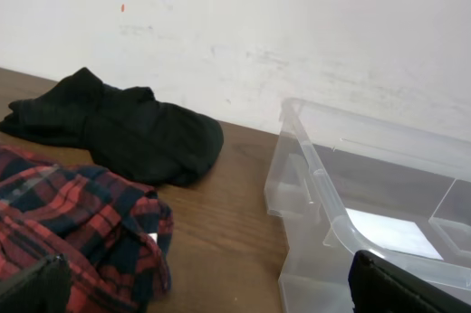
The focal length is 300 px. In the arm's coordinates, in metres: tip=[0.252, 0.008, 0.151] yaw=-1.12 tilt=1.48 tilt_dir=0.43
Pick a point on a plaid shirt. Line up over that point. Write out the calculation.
Plaid shirt: pixel (20, 225)
Spot straight below the gripper: below the picture
Offset right in the picture ≈ -0.112 m
Offset up in the picture ≈ 0.091 m
Picture right, in the arm's axes = (cos(yaw), sin(yaw)) = (cos(-1.12), sin(-1.12)) = (0.436, -0.900)
Picture up, in the arm's axes = (-sin(yaw), cos(yaw)) = (0.900, 0.436)
Move = offset right * picture right + offset up * picture up = -0.112 * (0.436, -0.900) + 0.091 * (0.900, 0.436) = (0.033, 0.140) m
Goal = tip + move = (0.252, 0.008) + (0.033, 0.140) = (0.285, 0.148) m
Distance to move = sqrt(0.033^2 + 0.140^2) = 0.144 m
Lined up before moving (within 0.02 m)? 0.144 >= 0.02, so no
